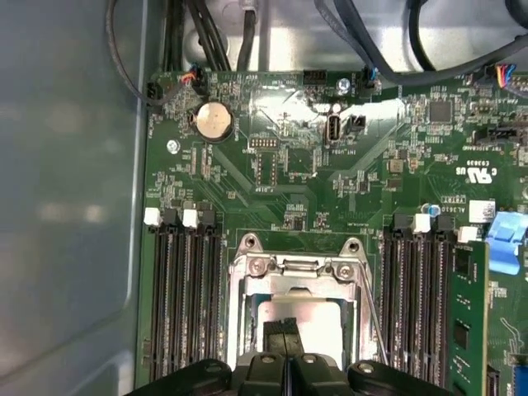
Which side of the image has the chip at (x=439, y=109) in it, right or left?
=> right
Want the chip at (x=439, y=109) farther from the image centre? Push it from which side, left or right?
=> left
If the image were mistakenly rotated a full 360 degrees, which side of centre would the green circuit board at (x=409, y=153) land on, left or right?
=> right
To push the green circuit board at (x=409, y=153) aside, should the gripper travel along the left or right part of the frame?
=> right
